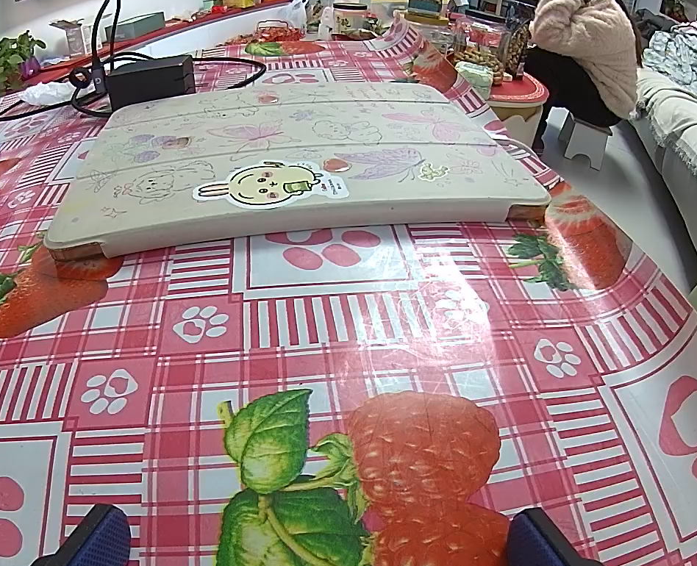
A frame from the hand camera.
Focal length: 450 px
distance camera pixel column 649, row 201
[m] about 1.573 m
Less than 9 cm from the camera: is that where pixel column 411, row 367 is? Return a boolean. false
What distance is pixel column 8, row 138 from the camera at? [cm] about 31.2 cm
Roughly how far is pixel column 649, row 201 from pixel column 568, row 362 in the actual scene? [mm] about 1884 mm
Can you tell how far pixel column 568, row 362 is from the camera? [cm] about 15.0 cm
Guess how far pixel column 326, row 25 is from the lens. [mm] about 1298 mm
